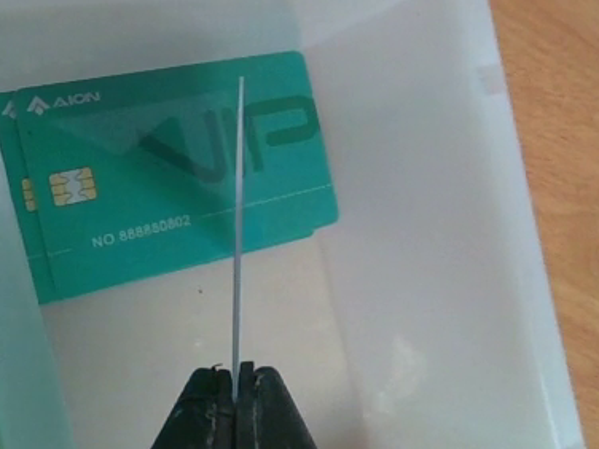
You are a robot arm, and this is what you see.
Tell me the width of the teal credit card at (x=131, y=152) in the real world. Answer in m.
About 0.053m, judging by the image.
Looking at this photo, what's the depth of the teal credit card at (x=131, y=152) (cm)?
About 16.6cm from the camera.
